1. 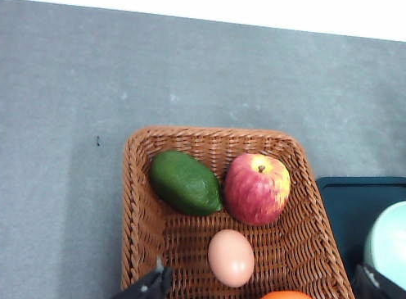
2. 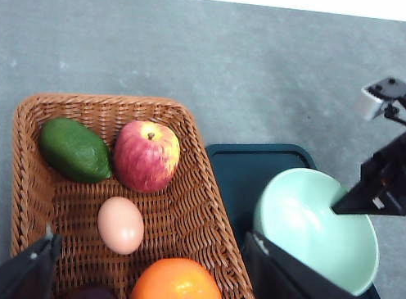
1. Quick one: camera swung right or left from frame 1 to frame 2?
right
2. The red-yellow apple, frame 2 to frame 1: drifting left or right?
right
